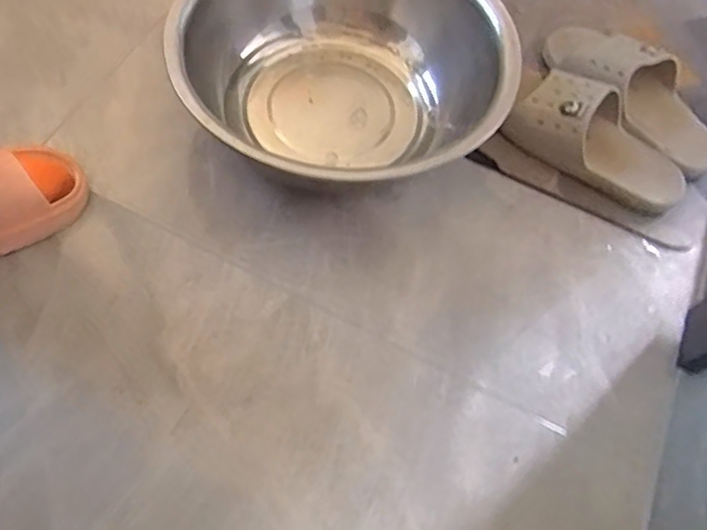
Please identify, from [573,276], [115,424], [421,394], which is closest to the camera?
[115,424]

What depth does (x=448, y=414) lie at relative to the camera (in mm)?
575

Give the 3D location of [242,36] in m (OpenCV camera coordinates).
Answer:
(-0.130, -0.267, 0.647)

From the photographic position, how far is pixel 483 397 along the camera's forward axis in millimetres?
586

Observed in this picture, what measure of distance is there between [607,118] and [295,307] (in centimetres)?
45.4

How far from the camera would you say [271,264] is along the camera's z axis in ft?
2.04

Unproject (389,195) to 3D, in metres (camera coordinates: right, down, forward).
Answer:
(0.040, -0.081, 0.675)

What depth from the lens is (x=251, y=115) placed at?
0.69 meters

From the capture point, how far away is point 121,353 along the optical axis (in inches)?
21.62

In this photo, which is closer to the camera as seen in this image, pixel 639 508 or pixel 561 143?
pixel 639 508

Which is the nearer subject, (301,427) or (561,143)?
(301,427)

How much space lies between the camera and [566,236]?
0.69 meters

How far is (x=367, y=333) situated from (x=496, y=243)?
18.6 centimetres

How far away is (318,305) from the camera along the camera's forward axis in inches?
23.79

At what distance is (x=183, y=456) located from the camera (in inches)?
20.39

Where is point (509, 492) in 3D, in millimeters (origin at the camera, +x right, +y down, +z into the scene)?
(142, 211, 553)

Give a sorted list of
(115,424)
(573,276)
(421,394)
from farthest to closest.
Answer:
1. (573,276)
2. (421,394)
3. (115,424)

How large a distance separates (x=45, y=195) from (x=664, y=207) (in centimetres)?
70.1

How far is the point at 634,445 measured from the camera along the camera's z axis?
0.59 meters

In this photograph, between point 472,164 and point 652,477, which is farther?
point 472,164

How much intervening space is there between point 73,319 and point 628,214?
0.64 meters

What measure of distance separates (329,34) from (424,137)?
0.19 m

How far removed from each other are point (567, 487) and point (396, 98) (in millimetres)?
484
